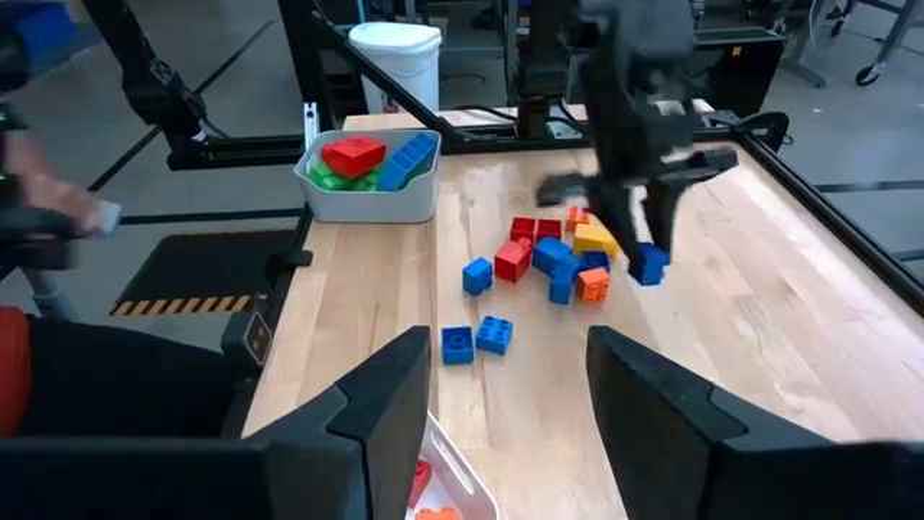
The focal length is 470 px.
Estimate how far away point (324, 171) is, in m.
0.664
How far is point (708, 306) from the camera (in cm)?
53.1
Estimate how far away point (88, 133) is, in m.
3.017
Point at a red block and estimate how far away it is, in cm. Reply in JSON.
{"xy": [354, 153], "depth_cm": 65.4}
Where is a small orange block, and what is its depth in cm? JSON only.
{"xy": [575, 217], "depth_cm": 63.6}
